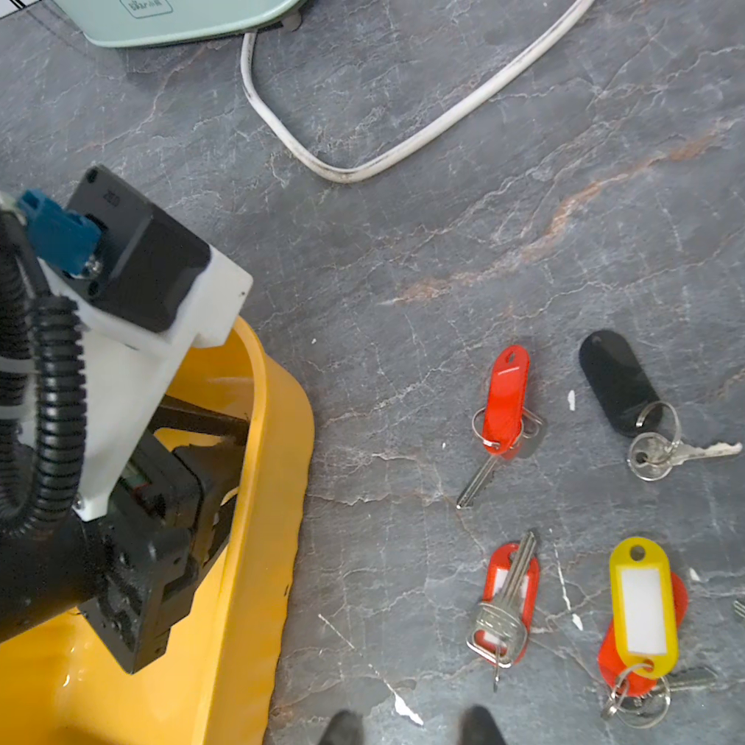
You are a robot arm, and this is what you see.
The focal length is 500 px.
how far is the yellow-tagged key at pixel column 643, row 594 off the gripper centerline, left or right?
3.5 inches to the right
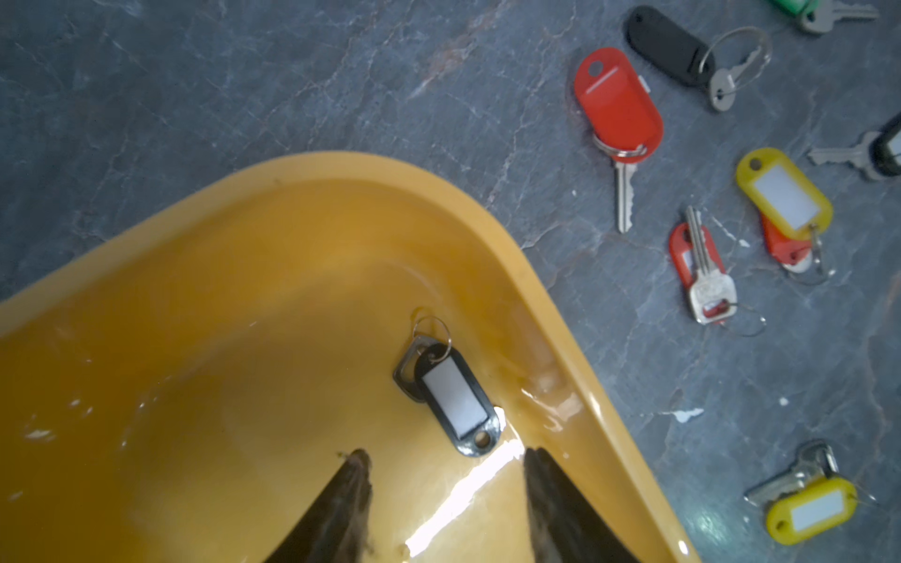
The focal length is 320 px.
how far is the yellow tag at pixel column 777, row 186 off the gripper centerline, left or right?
6.4 inches to the right
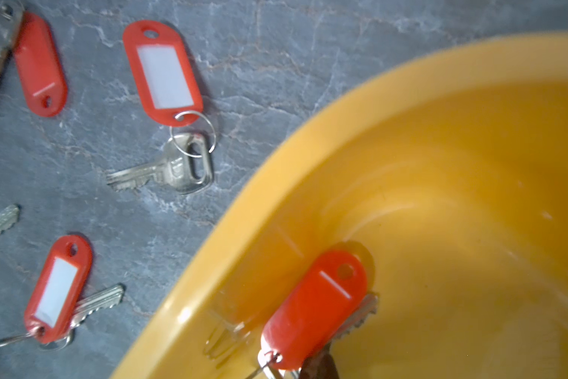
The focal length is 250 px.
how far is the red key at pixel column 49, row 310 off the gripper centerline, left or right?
5.0 inches to the left
